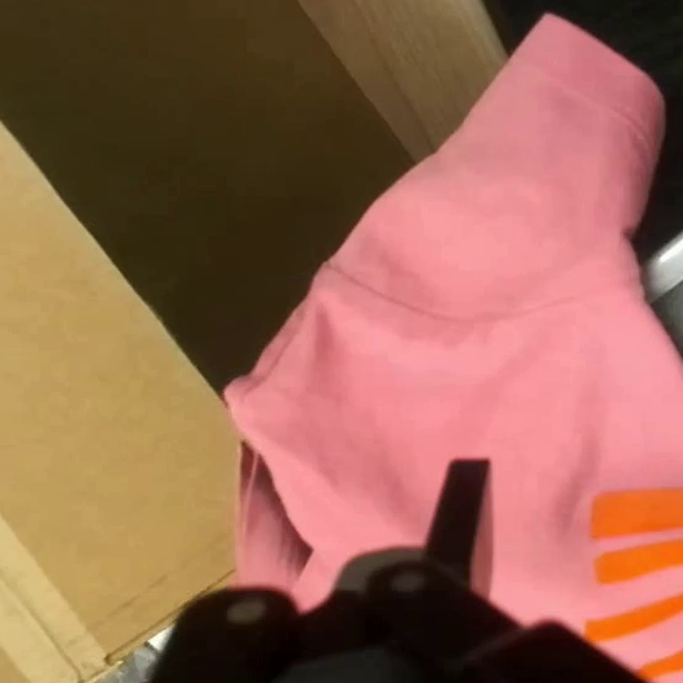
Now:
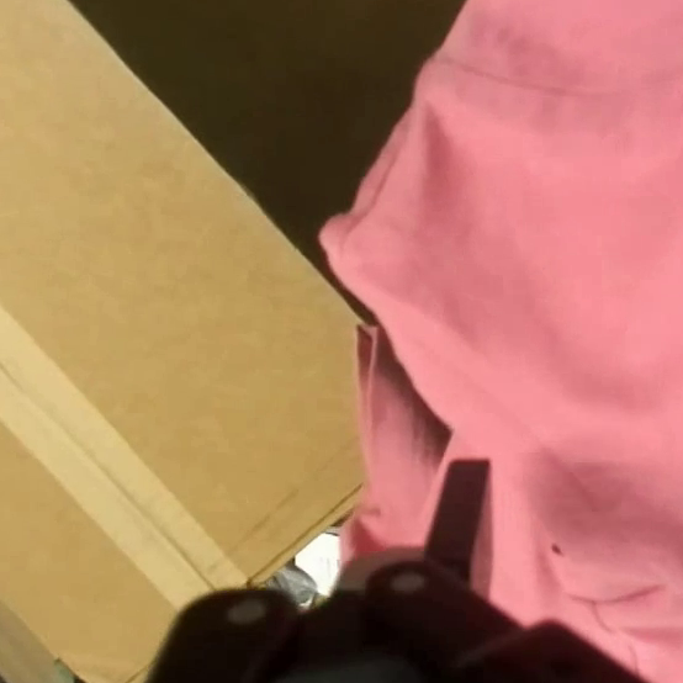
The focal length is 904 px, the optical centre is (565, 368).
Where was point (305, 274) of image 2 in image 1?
[197, 387]
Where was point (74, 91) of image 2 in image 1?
[6, 210]
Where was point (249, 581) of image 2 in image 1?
[107, 657]
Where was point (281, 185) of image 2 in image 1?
[186, 309]
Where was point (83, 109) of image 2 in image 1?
[12, 225]
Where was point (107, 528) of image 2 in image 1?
out of view
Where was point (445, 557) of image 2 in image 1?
on the gripper
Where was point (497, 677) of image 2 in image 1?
on the gripper
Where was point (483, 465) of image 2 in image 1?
on the gripper
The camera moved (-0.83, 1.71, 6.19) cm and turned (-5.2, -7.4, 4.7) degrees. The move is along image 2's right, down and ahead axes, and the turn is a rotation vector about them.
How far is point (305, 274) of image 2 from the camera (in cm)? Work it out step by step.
Match in image 1: (197, 387)
Lens distortion: small
Corrected for the turn = (197, 387) rotated by (5.2, 7.4, -4.7) degrees = (326, 330)
Disparity in y = 330 - 274 = 56 px
Pixels from centre = 330 - 368 = -38 px
Depth = (focal length * move down - pixels from centre * move ahead) / disparity = (904 * 1.71 - (-38) * 6.19) / 56 = (1545.84 - (-235.22)) / 56 = 1781.06 / 56 = 31.8 cm
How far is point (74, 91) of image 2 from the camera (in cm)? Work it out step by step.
Match in image 1: (6, 210)
Lens distortion: small
Corrected for the turn = (6, 210) rotated by (5.2, 7.4, -4.7) degrees = (135, 178)
Disparity in y = 178 - 91 = 87 px
Pixels from centre = 178 - 368 = -190 px
Depth = (focal length * move down - pixels from centre * move ahead) / disparity = (904 * 1.71 - (-190) * 6.19) / 87 = (1545.84 - (-1176.1)) / 87 = 2721.94 / 87 = 31.3 cm
